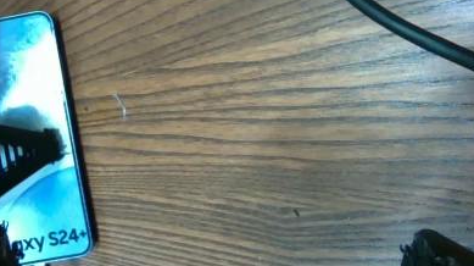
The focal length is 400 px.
**Question:** What depth would a depth sensor at the camera report for the phone (millimetres)? No need to be exact. Number only.
**Answer:** 254

**Question:** To grab the phone, do I steer left or right?
**Answer:** left

